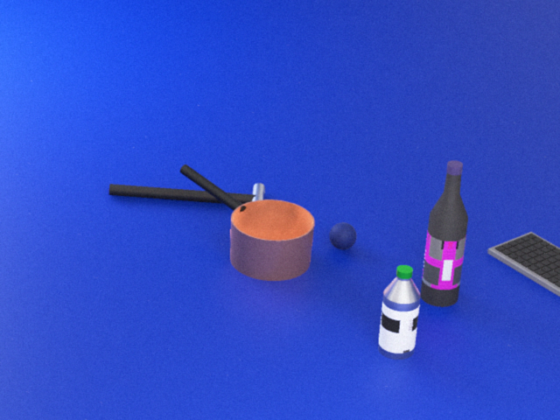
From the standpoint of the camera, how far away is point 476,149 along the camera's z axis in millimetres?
4253

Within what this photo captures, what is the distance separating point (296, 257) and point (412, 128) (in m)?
0.770

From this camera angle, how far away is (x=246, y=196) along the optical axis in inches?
154.95

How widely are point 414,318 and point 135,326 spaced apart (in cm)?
53.5

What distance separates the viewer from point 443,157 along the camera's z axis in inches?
165.51

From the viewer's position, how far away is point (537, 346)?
3.528 meters

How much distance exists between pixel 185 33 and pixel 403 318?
60.96 inches

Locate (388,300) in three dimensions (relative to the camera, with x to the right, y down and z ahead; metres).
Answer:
(0.203, 0.169, 3.409)

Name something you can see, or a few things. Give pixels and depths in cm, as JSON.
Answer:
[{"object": "ball", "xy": [342, 235], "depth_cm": 377.3}]

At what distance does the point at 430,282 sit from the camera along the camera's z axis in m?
3.617

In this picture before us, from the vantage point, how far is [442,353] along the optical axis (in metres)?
3.486

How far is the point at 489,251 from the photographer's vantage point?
12.543 feet

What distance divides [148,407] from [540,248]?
3.260 feet

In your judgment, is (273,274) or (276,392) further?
(273,274)

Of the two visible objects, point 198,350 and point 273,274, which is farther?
point 273,274

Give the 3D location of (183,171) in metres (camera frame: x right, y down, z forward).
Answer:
(-0.202, -0.080, 3.823)

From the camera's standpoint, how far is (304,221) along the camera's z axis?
3.765 m

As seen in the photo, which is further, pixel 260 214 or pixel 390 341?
pixel 260 214
